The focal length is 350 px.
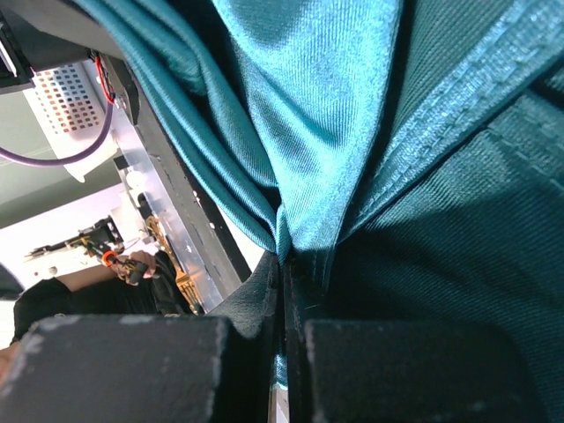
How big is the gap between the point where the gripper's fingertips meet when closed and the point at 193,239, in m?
0.239

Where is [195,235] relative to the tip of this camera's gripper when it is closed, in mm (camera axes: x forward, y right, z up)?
(198, -90, -5)

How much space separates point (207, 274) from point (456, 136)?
15.18 inches

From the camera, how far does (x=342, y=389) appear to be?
30 mm

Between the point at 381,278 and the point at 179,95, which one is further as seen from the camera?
the point at 179,95

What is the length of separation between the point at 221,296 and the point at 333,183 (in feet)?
1.059

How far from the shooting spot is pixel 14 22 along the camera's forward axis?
28.0 centimetres

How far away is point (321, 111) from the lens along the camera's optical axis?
83mm

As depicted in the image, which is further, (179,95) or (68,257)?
(68,257)

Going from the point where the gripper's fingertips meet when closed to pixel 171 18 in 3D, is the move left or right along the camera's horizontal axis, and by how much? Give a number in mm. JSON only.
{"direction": "left", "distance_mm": 34}

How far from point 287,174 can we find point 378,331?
0.247 feet

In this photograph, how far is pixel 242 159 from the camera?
11.7cm

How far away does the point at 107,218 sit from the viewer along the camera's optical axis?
3.387 ft

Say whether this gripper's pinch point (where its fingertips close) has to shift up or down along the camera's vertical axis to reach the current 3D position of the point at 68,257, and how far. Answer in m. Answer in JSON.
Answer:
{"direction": "down", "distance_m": 0.113}

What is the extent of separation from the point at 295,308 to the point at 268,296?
11 millimetres

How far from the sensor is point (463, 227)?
66 millimetres

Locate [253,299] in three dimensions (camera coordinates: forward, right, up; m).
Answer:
(0.088, -0.008, -0.022)

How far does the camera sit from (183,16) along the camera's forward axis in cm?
11.2

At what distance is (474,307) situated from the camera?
7.1 cm

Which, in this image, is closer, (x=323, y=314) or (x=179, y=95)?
(x=323, y=314)

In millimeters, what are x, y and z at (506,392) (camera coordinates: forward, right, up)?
(29, 19, -15)

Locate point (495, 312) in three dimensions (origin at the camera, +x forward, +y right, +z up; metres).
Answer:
(0.068, 0.042, -0.020)

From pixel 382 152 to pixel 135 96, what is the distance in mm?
295

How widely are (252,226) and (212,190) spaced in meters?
0.020

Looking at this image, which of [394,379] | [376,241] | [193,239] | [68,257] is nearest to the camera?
[394,379]

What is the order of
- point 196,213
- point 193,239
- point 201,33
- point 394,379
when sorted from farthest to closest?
point 193,239, point 196,213, point 201,33, point 394,379

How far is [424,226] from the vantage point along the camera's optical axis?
0.074 metres
